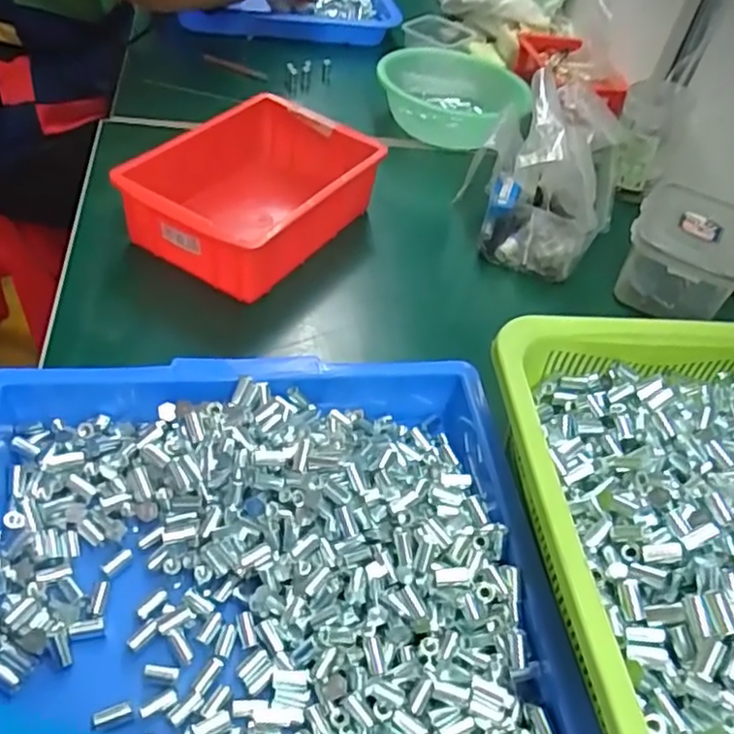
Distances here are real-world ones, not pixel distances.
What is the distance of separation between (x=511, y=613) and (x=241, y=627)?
135 mm

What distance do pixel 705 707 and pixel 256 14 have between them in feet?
2.759

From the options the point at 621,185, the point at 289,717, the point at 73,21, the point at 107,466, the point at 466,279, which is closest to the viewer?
the point at 289,717

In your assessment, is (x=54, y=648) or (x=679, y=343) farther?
(x=679, y=343)

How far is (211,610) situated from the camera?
334 millimetres

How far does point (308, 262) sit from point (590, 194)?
0.265 meters

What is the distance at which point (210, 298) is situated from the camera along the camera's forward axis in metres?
0.503

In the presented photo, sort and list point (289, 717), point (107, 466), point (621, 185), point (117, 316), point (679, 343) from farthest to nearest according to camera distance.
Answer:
point (621, 185)
point (117, 316)
point (679, 343)
point (107, 466)
point (289, 717)

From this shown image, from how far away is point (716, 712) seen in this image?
26.7 cm

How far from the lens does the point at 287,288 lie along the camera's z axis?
53.1 centimetres

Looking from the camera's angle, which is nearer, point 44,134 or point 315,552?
point 315,552

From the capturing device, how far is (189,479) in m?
0.353

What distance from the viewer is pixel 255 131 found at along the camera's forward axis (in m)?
0.599

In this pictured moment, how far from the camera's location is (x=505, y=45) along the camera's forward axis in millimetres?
919

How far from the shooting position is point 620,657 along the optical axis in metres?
0.272

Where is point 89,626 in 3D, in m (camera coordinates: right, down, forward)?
(-0.135, 0.127, 0.318)

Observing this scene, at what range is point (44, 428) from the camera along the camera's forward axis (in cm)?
38.5

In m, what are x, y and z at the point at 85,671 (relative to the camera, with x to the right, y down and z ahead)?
(-0.134, 0.145, 0.309)

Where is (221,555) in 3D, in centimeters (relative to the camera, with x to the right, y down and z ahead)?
(-7.5, 9.7, 33.8)

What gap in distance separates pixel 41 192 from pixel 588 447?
0.841m

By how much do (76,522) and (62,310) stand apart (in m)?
0.196

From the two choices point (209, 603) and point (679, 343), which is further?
point (679, 343)

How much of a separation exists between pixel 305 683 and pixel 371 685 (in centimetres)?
3.2
